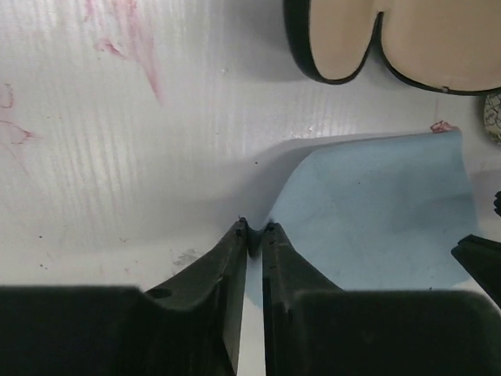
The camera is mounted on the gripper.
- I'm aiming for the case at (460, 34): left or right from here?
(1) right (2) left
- 1
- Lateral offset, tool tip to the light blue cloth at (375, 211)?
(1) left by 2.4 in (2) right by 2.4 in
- 2
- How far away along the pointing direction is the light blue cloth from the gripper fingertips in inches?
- 1.0 in
